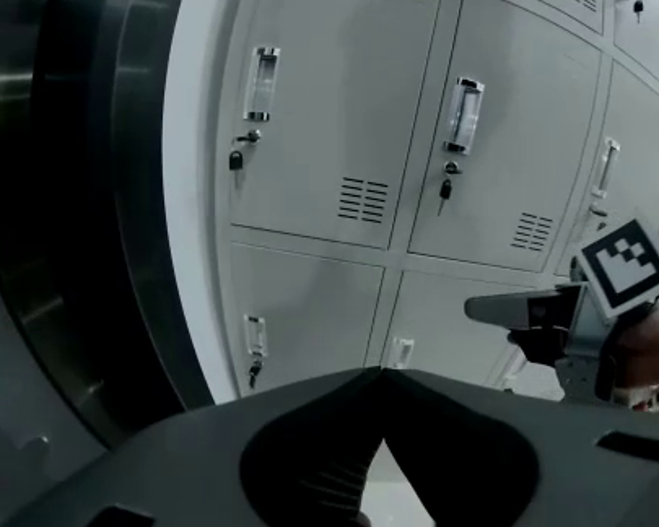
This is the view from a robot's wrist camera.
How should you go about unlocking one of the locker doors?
Grip the key in its lock gently and turn it without bending it, then pull the door by its handle.
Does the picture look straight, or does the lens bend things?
The wide-angle lens bends things noticeably, so straight edges look curved towards the sides of the picture.
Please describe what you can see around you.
A bank of light grey metal lockers with shiny handles, keys and slotted vents fills most of the view. A dark, shiny surface runs down the left side, and dark gripper fingers reach in from the bottom. On the right is another gripper-like device with a black and white square marker, and part of a hand is visible beside it.
I want to know how far point 404,277 is from the camera. A rough figure will do. Write numbers in words.
Thirty-seven centimetres.
What's the depth of the bottom-row door near 427,313 in this frame? A rough figure will do. Write numbers in words.
Thirty-nine centimetres.
Please determine how far apart the bottom-row door near 427,313 and point 381,176 are. A rough figure will do. Write numbers in words.
Twenty-four centimetres.
